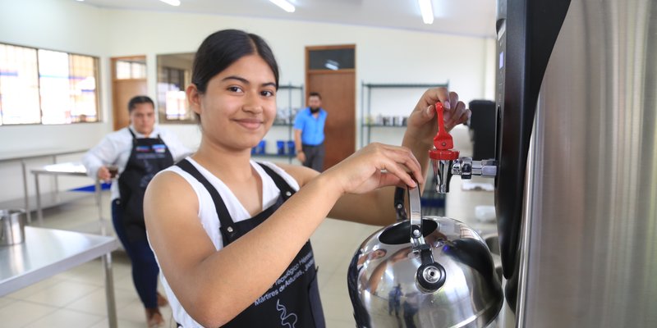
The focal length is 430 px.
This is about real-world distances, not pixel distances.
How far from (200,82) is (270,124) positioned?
7.2 inches

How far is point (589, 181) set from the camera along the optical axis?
49 centimetres

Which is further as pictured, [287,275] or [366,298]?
[287,275]

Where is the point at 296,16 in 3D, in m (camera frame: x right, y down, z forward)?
(-0.55, -2.56, 7.40)

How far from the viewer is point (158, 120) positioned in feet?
28.5

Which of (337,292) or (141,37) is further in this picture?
(141,37)

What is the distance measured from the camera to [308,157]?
628 cm

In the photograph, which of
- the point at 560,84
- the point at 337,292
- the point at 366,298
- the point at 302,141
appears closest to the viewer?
the point at 560,84

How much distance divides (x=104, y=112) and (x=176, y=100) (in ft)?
4.79

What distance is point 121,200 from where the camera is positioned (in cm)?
284

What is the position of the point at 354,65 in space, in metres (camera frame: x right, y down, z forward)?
(0.45, -1.74, 7.48)

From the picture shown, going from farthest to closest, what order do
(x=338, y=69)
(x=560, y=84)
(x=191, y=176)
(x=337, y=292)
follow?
(x=338, y=69), (x=337, y=292), (x=191, y=176), (x=560, y=84)

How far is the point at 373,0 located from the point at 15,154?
4921mm

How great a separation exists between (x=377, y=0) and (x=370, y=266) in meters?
5.49

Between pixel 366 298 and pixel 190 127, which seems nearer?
pixel 366 298

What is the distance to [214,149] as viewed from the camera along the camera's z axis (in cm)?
101

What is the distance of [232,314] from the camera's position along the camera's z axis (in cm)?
65

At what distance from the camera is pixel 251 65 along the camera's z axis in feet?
3.07

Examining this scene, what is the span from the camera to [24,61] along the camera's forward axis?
5809 millimetres

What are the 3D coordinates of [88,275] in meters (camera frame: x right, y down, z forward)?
(-2.08, 0.96, 3.69)

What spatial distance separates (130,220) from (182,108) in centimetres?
616

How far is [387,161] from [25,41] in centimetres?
702

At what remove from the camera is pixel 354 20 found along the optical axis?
7098 millimetres
